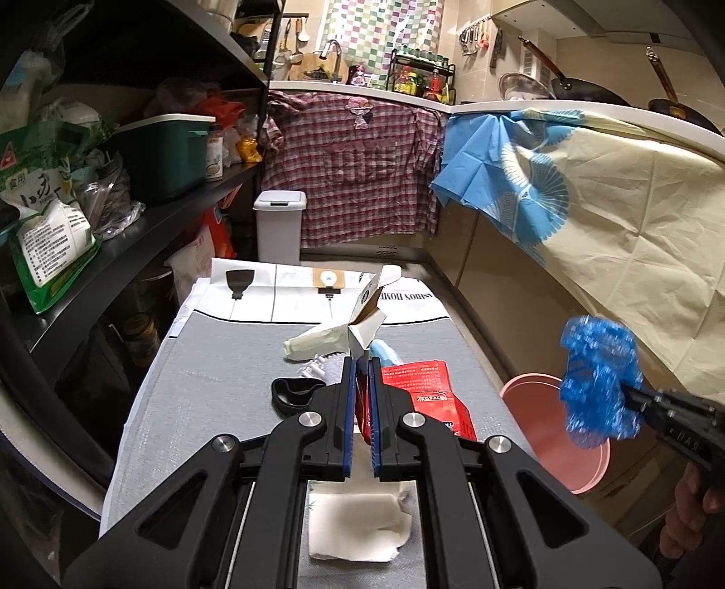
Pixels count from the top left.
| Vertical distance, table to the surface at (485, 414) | 2.7cm |
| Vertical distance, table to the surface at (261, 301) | 0.0cm |
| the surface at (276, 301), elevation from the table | 0.0cm |
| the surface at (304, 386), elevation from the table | 2.6cm |
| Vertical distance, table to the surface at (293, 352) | 1.6cm |
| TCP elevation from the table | 17.5cm |
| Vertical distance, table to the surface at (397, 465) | 20.7cm |
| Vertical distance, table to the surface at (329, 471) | 20.1cm |
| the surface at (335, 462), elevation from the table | 20.4cm |
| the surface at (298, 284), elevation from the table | 2.1cm |
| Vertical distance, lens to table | 27.0cm |
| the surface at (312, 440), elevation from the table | 20.0cm |
